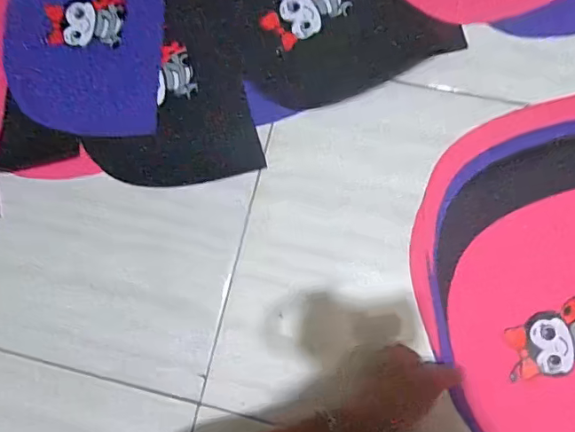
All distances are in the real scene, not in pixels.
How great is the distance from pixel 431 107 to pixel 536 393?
0.325m

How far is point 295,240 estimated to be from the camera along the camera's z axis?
56.4cm

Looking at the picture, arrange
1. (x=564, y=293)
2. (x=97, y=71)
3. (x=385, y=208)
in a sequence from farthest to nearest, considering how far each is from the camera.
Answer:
(x=97, y=71) → (x=385, y=208) → (x=564, y=293)

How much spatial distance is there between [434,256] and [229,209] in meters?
0.230

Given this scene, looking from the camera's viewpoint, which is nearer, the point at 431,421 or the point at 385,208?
the point at 431,421

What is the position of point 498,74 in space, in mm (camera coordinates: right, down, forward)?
(238, -158, 568)

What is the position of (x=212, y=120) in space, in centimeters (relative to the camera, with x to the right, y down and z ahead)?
(-8.6, -11.0, 60.6)

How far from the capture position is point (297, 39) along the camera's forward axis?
23.76 inches

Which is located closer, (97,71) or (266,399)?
(266,399)

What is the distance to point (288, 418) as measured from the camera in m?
0.504

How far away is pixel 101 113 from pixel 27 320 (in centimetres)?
25.3

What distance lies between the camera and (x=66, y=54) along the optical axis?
0.637 meters

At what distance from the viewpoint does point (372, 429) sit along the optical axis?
498 mm

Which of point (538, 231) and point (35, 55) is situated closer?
point (538, 231)

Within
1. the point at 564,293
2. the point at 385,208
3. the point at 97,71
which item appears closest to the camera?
the point at 564,293

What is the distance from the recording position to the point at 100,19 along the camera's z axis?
25.58 inches

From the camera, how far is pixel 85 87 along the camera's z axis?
2.040 ft

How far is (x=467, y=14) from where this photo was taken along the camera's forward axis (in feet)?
1.929

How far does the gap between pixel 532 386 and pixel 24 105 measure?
0.641 metres

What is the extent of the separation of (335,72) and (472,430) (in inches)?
16.57

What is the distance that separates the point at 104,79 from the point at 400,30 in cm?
34.9

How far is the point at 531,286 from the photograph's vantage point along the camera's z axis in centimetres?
49.3

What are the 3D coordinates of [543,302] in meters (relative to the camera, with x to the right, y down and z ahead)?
(0.260, 0.088, 0.489)
